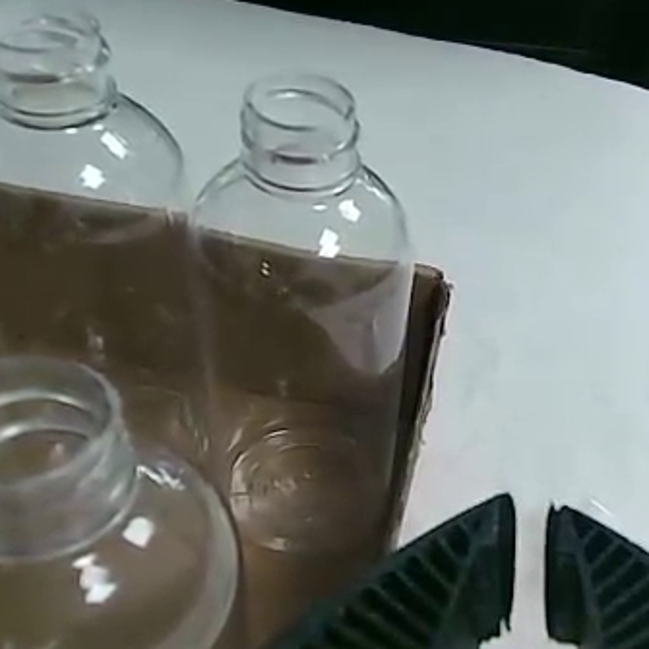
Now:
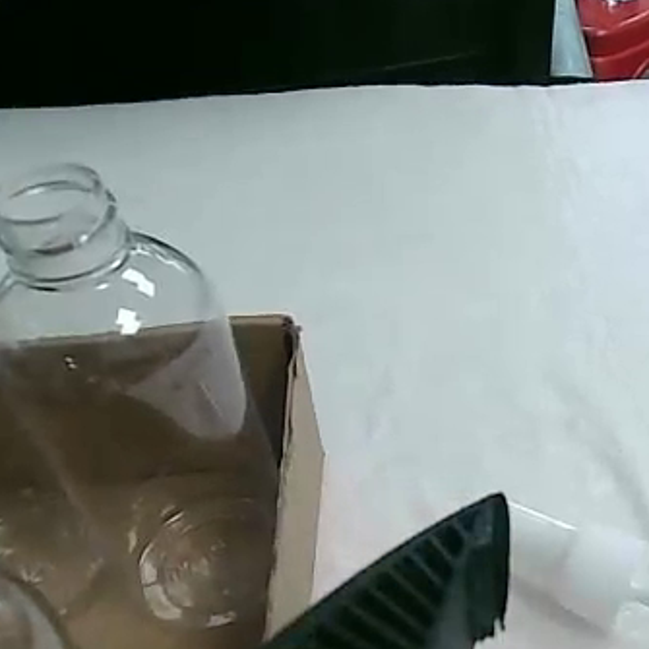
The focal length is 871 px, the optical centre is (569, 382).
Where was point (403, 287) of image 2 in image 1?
[523, 265]
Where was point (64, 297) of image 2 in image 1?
[280, 204]
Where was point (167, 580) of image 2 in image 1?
[255, 492]
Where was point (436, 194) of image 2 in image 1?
[569, 181]
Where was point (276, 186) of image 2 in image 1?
[416, 132]
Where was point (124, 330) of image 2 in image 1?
[323, 252]
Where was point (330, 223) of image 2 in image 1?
[462, 182]
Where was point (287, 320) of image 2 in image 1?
[439, 275]
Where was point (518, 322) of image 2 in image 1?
[627, 329]
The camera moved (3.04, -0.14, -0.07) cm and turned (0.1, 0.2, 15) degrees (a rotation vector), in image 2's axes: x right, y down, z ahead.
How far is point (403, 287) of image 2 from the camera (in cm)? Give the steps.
In image 1: (523, 265)
Lens distortion: small
With the camera's turn undone = (523, 265) rotated by (-0.1, -0.2, -15) degrees = (491, 283)
Parallax in x = 491 − 403 = 88 px
Pixels from centre = 491 − 569 = -78 px
Depth = (focal length × move right − pixels from centre × move ahead) / parallax = (871 × 3.04 − (-78) × (-0.07)) / 88 = (2647.84 − 5.46) / 88 = 2642.38 / 88 = 30.0 cm
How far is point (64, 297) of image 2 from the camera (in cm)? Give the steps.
In image 1: (280, 204)
Lens distortion: small
With the camera's turn undone = (280, 204) rotated by (-0.1, -0.2, -15) degrees = (241, 287)
Parallax in x = 241 − 64 = 177 px
Pixels from centre = 241 − 569 = -328 px
Depth = (focal length × move right − pixels from centre × move ahead) / parallax = (871 × 3.04 − (-328) × (-0.07)) / 177 = (2647.84 − 22.96) / 177 = 2624.88 / 177 = 14.8 cm
